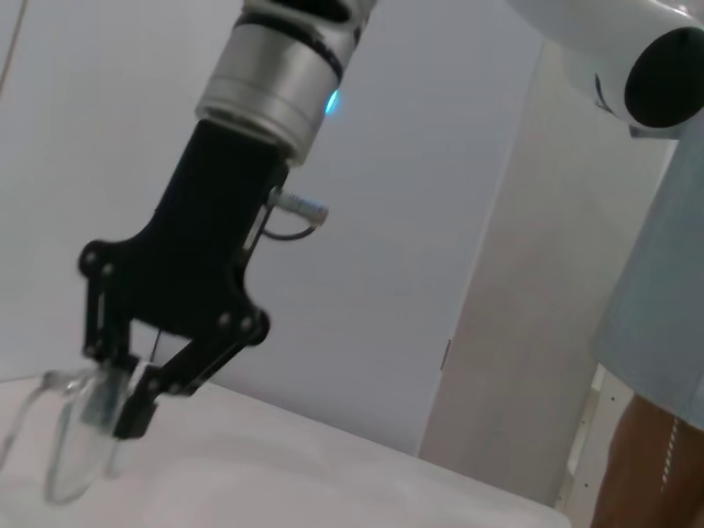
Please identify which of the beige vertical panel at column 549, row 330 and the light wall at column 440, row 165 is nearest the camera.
light wall
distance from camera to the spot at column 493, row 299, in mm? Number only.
1818
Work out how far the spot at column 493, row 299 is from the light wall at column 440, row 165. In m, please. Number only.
0.954
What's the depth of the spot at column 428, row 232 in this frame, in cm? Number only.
94.1
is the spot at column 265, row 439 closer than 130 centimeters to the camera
yes
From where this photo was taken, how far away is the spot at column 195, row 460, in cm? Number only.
63.8
